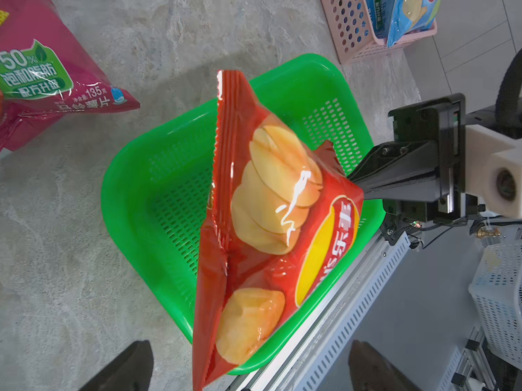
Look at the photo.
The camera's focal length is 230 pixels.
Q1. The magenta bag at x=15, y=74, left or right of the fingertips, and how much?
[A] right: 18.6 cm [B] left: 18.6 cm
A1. [B]

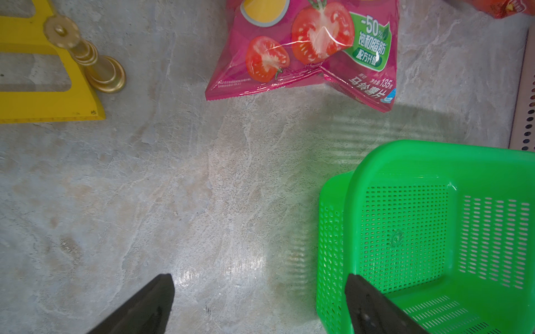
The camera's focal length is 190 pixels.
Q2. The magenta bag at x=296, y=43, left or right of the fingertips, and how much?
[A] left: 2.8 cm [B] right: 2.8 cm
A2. [B]

